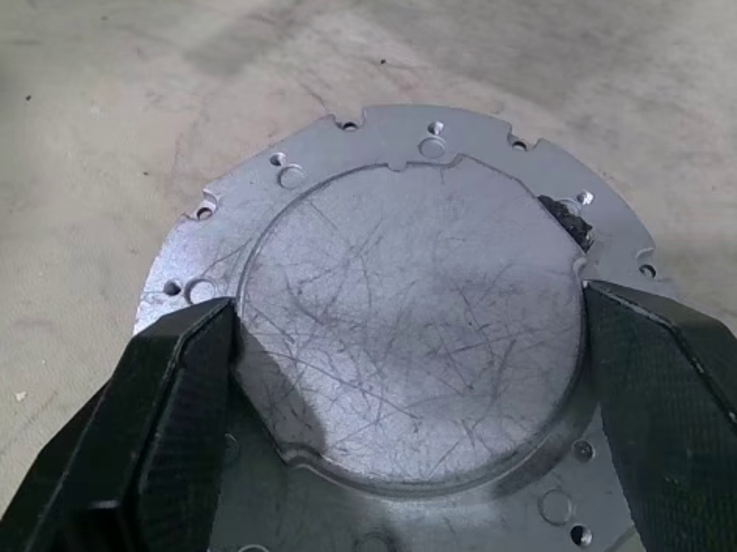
For this image, determine the depth of the scratched grey metal lid at (409, 307).
Answer: 3.9 inches
what depth is the spot at pixel (511, 304) at
Answer: 4.0 inches
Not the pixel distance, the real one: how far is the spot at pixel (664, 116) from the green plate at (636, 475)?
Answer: no green plate visible
Estimate depth: the spot at pixel (633, 88).
Answer: 6.8 inches
